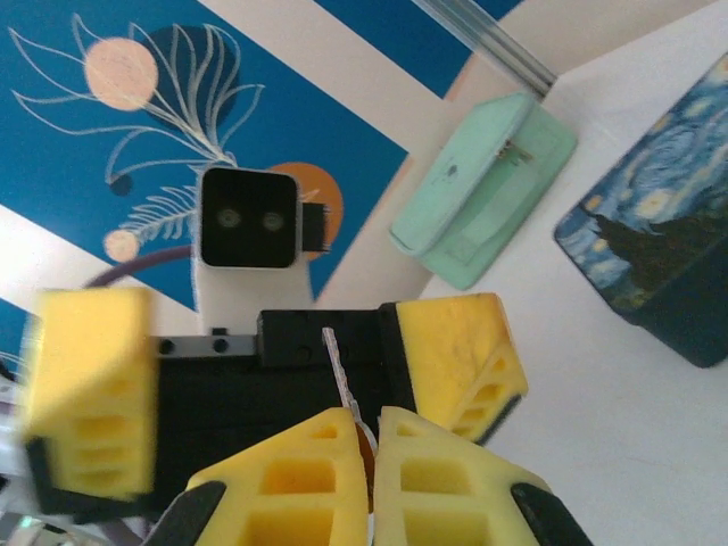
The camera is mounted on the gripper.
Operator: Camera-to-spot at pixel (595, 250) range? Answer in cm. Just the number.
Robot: 30.3
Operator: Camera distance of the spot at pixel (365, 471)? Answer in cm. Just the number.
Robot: 6.7
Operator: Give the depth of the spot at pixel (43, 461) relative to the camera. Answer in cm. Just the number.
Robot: 9.9
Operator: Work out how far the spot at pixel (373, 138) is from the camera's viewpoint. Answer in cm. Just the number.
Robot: 75.0
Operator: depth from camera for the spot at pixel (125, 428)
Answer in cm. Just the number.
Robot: 10.3
